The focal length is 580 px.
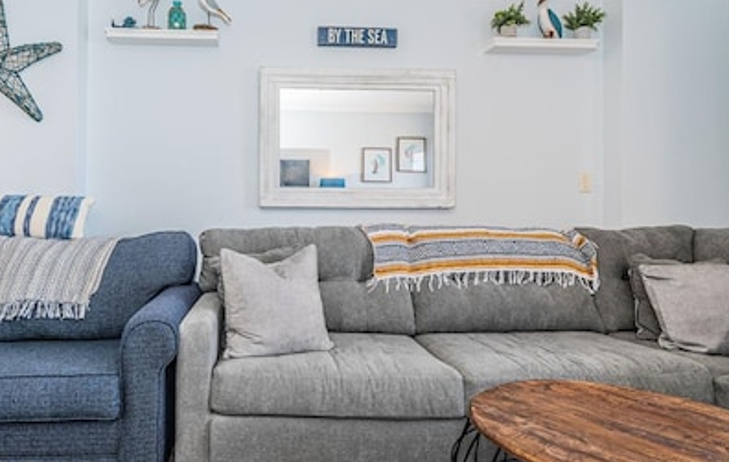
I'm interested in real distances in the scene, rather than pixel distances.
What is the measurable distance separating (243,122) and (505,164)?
1540mm

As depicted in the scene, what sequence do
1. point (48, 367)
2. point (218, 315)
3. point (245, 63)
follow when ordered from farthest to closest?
point (245, 63) → point (218, 315) → point (48, 367)

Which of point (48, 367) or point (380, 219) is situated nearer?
point (48, 367)

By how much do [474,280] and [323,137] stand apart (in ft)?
4.02

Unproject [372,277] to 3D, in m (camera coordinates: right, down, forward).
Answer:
(0.03, 0.21, 2.67)

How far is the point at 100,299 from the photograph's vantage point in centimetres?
231

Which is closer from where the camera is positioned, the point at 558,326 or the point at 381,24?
the point at 558,326

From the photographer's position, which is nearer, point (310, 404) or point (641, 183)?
point (310, 404)

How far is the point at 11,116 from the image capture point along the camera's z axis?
9.55ft

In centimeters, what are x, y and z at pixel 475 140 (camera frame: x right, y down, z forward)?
(63, -52, 354)

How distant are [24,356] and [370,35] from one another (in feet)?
8.07

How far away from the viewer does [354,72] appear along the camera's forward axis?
11.0ft

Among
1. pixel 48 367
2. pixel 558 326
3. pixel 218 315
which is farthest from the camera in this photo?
pixel 558 326

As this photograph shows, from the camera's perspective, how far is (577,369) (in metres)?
2.10

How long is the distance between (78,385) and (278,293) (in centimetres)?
77

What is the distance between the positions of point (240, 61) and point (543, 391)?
2453 millimetres

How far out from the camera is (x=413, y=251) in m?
2.76

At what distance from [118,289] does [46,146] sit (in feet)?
3.69

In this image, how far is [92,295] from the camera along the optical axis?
2.31m

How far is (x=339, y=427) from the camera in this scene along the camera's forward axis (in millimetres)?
1928

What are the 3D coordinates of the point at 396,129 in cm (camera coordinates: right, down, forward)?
(17, -58, 344)

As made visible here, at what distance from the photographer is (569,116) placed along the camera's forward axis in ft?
12.0

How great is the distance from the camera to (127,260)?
243 centimetres
